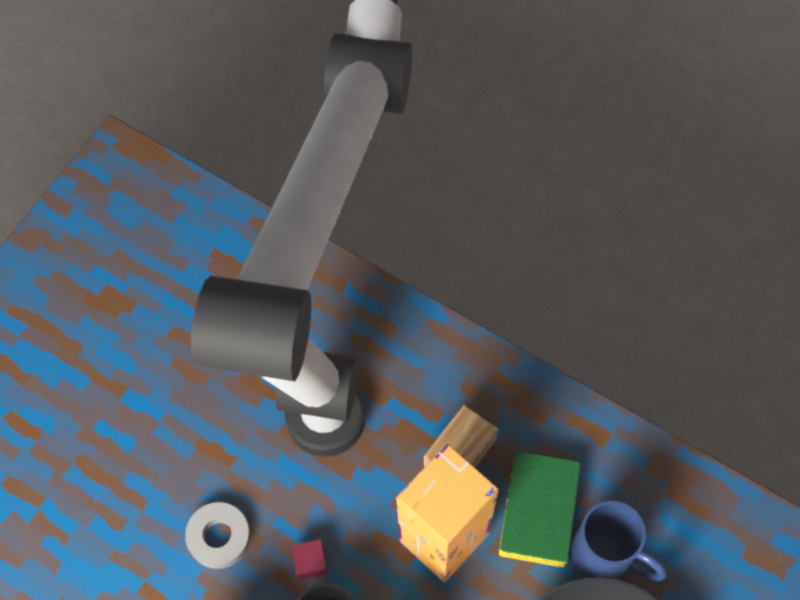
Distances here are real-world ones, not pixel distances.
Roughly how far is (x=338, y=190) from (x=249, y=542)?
1.650 feet

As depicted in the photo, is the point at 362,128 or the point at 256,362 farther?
the point at 362,128

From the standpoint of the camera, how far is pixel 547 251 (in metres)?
2.532

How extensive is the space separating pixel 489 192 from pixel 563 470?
4.239ft

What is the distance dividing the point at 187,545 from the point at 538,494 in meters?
0.388

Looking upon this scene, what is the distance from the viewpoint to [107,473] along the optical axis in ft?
4.608

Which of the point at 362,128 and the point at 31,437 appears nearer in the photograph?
the point at 362,128

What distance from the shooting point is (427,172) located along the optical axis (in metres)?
2.609

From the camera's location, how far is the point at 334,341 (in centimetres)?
146.2

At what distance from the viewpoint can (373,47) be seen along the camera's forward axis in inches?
46.16

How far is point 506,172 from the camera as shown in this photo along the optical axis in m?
2.606

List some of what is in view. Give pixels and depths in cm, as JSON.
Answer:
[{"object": "box", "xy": [446, 512], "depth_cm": 117.4}]

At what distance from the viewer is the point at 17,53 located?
2746mm

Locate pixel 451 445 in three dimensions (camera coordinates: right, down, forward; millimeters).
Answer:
(57, 161, 1365)

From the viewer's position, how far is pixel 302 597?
1.272m

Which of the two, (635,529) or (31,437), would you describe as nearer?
(635,529)

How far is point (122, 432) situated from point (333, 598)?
0.312 meters

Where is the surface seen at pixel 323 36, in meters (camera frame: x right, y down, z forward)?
(-0.170, -0.586, 2.749)
